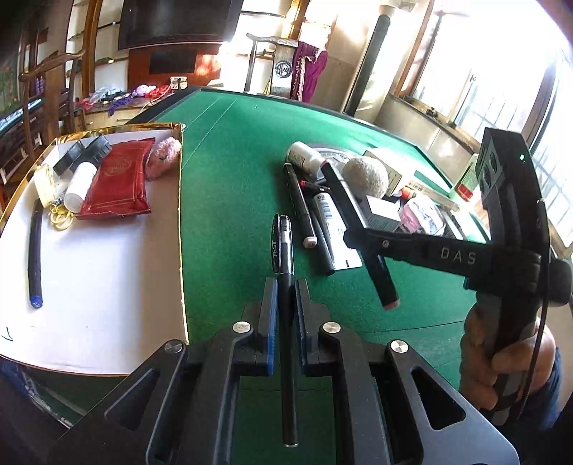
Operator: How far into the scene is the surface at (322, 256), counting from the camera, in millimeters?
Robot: Relative to the camera, the surface at (322, 256) sits at a depth of 217 mm.
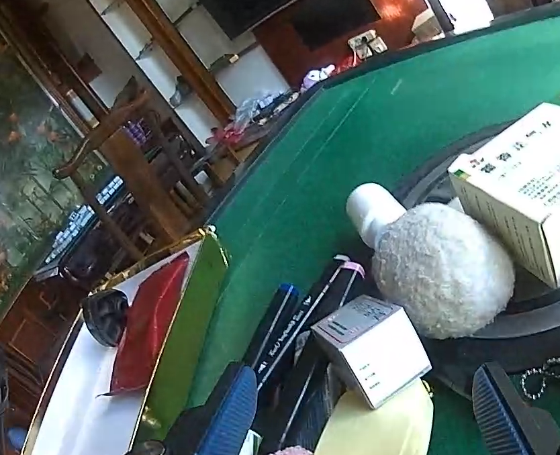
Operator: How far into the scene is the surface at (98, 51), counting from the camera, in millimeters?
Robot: Relative to the camera, the surface at (98, 51) sits at a depth of 3038 mm.
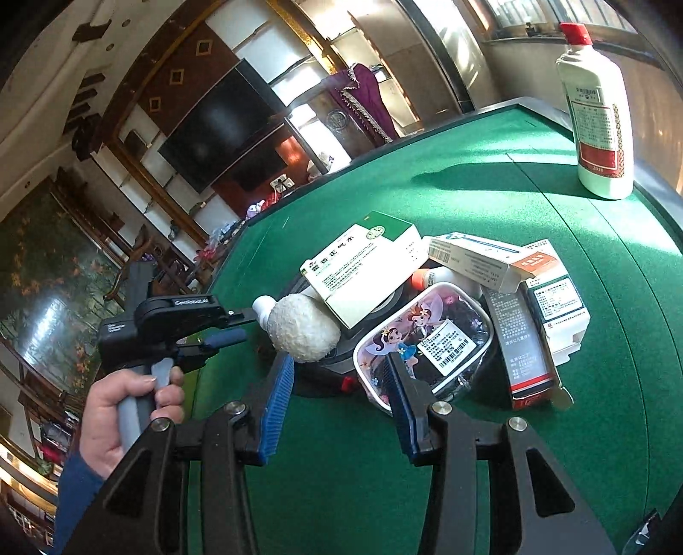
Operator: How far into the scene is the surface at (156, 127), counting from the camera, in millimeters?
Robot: Relative to the camera, the surface at (156, 127) sits at a depth of 1789 mm.
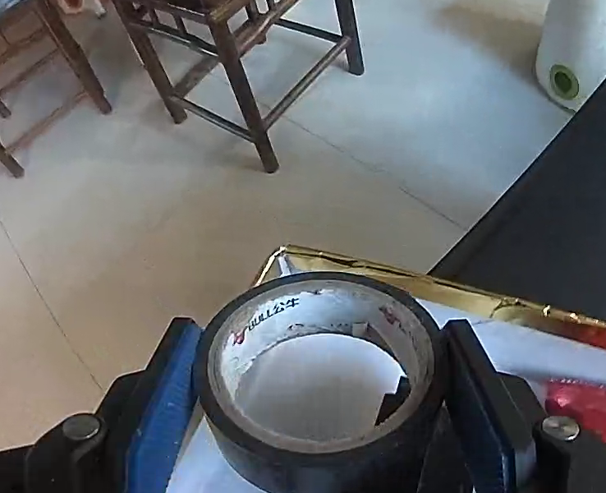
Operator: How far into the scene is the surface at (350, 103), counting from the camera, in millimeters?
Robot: Relative to the camera, the surface at (350, 103) sits at a depth of 1266 mm.
